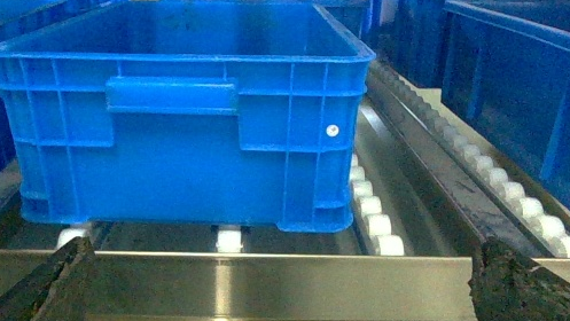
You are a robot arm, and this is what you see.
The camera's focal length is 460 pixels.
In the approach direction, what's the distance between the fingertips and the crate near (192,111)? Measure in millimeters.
About 249 mm
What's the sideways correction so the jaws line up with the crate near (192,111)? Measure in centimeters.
4.8 cm to the left
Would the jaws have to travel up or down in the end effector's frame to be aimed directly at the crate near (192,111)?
Down
